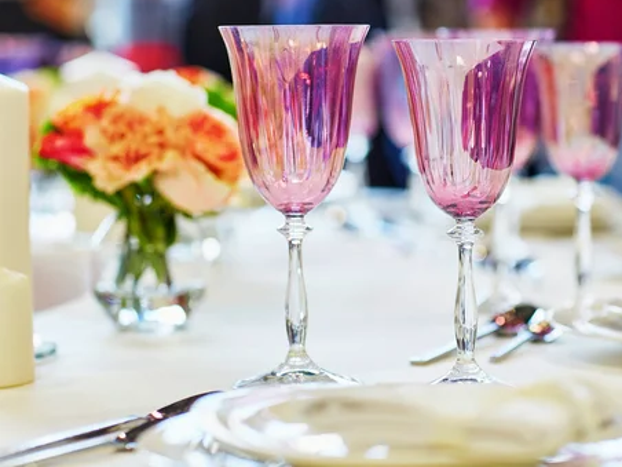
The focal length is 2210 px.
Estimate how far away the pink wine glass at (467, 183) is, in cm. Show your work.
Edge pixels: (463, 38), (463, 382)
Actual size parallel to the image plane ≈ 19.4 cm
Apparent size = 382 - 38 = 344 px
Depth = focal length × actual size / apparent size = 2210 × 19.4 / 344 = 124.6 cm
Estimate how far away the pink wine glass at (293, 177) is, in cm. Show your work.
Edge pixels: (293, 24), (309, 382)
Actual size parallel to the image plane ≈ 20.4 cm
Apparent size = √((309 - 293)² + (382 - 24)²) = 358 px
Depth = focal length × actual size / apparent size = 2210 × 20.4 / 358 = 125.9 cm
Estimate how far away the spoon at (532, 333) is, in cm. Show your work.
Edge pixels: (495, 362), (548, 310)
Actual size parallel to the image plane ≈ 4.8 cm
Apparent size = √((548 - 495)² + (362 - 310)²) = 74 px
Depth = focal length × actual size / apparent size = 2210 × 4.8 / 74 = 143.4 cm
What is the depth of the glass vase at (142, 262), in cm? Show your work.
Edge pixels: (149, 192), (149, 333)
Actual size parallel to the image plane ≈ 9.6 cm
Apparent size = 333 - 192 = 141 px
Depth = focal length × actual size / apparent size = 2210 × 9.6 / 141 = 150.5 cm
